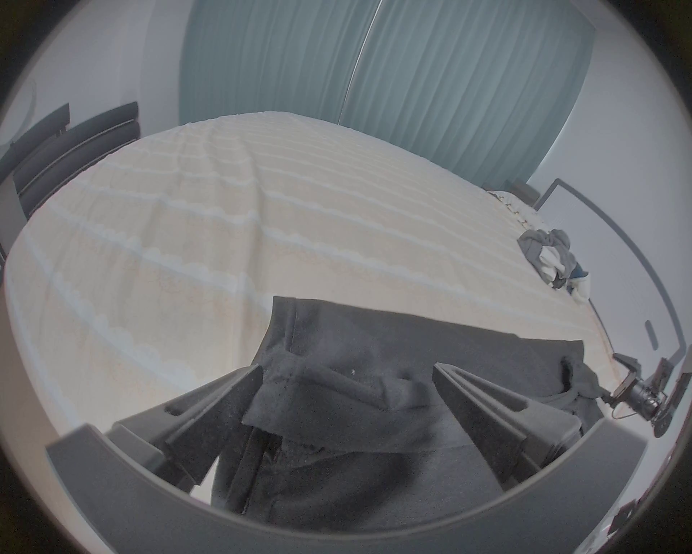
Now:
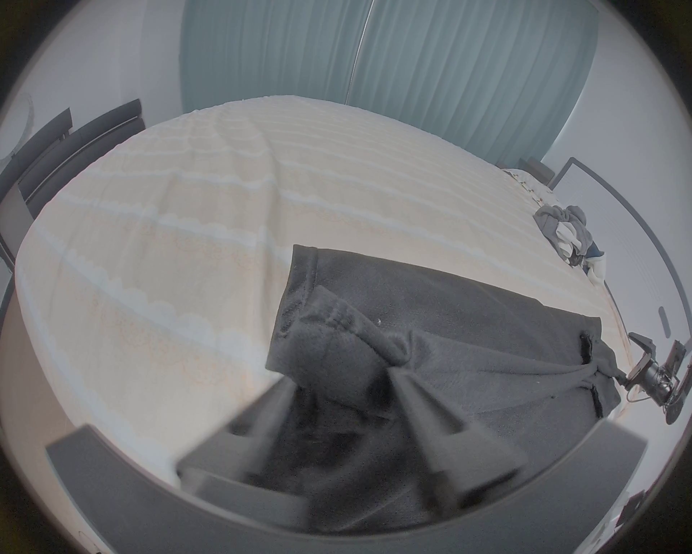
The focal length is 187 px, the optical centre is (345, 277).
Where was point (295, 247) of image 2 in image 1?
[275, 298]
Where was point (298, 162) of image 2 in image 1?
[283, 194]
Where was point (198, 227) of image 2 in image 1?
[181, 265]
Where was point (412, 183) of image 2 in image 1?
[397, 216]
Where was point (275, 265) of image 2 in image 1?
[255, 313]
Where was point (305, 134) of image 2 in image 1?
[294, 160]
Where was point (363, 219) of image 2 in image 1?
[344, 260]
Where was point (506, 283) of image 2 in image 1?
[485, 319]
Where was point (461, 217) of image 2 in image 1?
[444, 251]
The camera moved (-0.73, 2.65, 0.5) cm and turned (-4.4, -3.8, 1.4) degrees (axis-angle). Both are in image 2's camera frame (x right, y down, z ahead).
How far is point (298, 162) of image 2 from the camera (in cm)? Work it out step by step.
In image 1: (283, 194)
Lens distortion: too large to triangulate
Estimated depth: about 22.7 cm
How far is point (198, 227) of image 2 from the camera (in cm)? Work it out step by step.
In image 1: (181, 265)
Lens distortion: too large to triangulate
Estimated depth: about 13.4 cm
